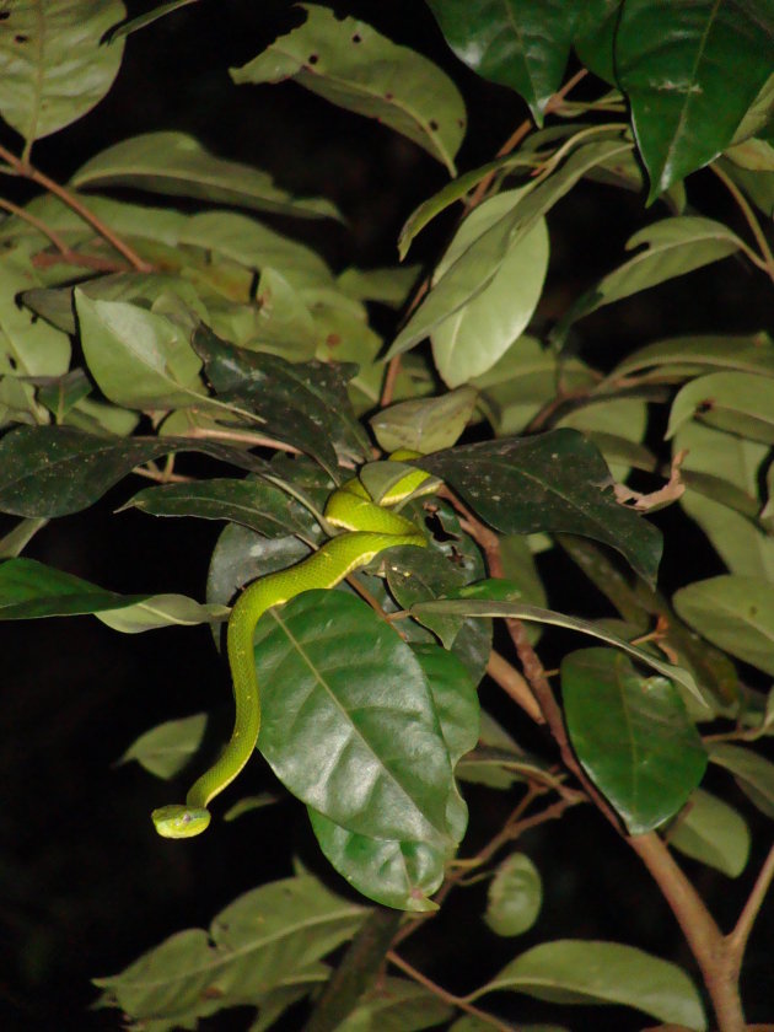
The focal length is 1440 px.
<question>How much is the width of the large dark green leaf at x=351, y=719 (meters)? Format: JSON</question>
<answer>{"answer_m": 0.066}</answer>
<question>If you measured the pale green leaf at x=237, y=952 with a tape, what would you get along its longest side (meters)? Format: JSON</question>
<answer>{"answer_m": 0.143}</answer>
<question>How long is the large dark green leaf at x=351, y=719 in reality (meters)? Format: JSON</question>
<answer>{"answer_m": 0.108}</answer>
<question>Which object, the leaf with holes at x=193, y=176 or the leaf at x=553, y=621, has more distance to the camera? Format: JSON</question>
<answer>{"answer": "leaf with holes"}</answer>
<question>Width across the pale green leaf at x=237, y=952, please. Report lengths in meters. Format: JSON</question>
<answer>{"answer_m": 0.053}</answer>
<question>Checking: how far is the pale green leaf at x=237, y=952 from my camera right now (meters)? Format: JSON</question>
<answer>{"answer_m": 0.769}</answer>
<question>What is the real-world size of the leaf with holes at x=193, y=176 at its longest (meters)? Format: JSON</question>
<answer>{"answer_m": 0.139}</answer>
